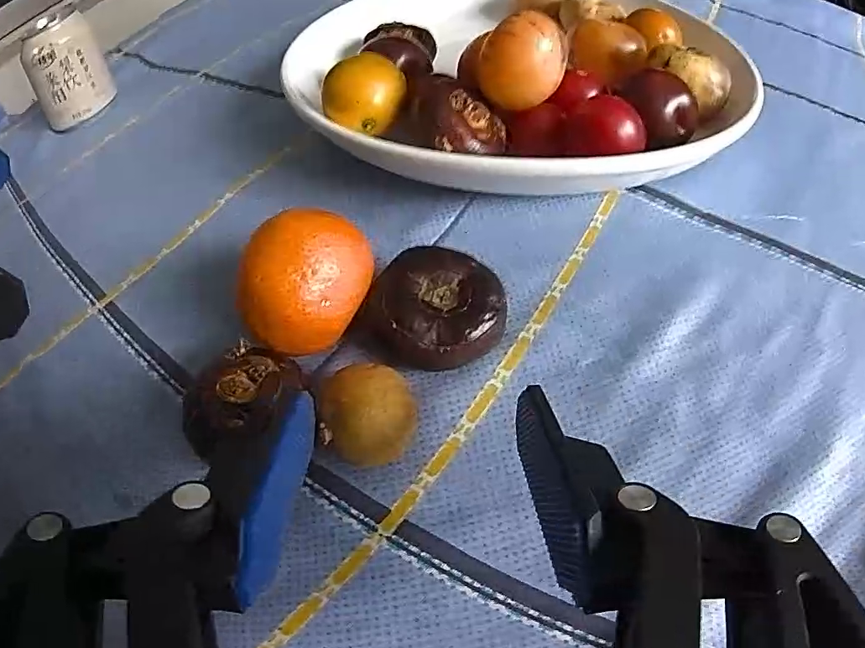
Check whether the width of the orange @ (304, 277) is under 2 cm. Answer yes or no. -> No
